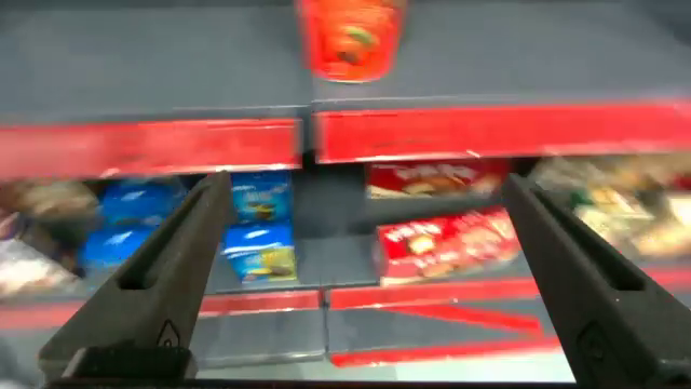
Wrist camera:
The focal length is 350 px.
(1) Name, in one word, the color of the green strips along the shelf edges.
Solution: Red
(2) How far off is the spot at pixel (492, 104) from whoever took this picture? Say it as you would aloud.
Solution: two hundred seventy-three millimetres
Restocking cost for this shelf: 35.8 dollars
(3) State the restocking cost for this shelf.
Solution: The restocking cost for this shelf is 35.8 dollars.
(4) How much is the distance from the spot at pixel (231, 37) to the point at (351, 39)? Say it as you would aloud.
Solution: one hundred twenty-four millimetres
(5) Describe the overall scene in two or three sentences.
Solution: Two dark gripper fingers reach toward gray store-style shelves with red strips along their edges. Blue packages and red packages sit on the middle shelf, with clear bags of assorted items to the sides. A red-orange container stands on the shelf above, and parts of the image are blurry.
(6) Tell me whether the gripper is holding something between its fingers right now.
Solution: No, it isn't.
